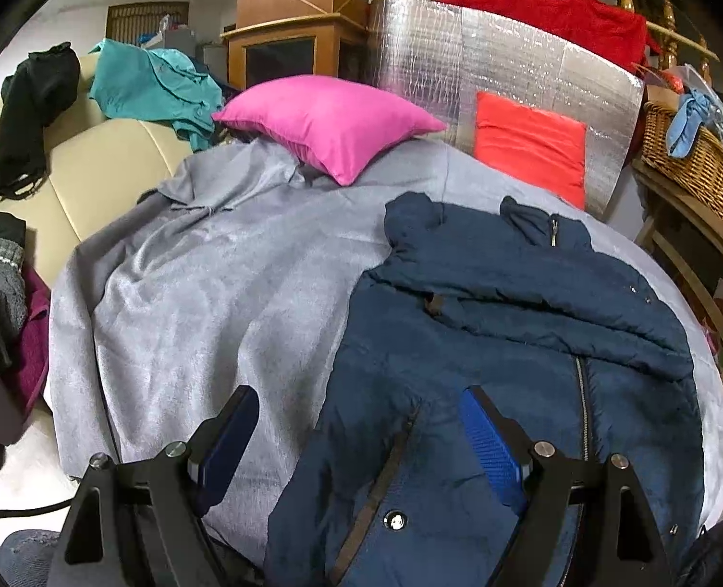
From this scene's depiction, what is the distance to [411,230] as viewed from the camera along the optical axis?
11.70 inches

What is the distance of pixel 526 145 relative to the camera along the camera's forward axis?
2.431ft

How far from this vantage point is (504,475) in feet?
0.213

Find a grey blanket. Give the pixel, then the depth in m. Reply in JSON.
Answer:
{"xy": [204, 288], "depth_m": 0.303}

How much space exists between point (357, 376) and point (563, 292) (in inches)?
8.28

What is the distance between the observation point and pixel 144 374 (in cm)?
22.1

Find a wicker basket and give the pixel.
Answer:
(694, 156)

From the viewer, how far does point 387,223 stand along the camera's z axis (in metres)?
0.333

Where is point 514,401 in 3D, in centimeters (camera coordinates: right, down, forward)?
(12.5, 8.6, 20.5)

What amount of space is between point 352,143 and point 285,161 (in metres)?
0.174

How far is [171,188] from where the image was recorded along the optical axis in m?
0.460

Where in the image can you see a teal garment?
[151, 87]

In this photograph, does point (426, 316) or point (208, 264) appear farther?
point (208, 264)

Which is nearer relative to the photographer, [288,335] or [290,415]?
[290,415]

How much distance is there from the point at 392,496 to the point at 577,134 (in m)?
1.136

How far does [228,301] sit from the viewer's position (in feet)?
0.897

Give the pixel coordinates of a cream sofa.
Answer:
(93, 183)

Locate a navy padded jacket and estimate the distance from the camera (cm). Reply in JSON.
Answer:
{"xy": [502, 327], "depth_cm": 25.0}

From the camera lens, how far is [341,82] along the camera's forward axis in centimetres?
54.2

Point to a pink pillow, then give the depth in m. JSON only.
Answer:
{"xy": [329, 120], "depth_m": 0.460}

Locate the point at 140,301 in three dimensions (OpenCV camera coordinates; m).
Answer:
(-0.259, 0.006, 0.276)

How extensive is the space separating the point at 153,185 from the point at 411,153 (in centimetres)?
55.4

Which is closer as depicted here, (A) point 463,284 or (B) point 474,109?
(A) point 463,284
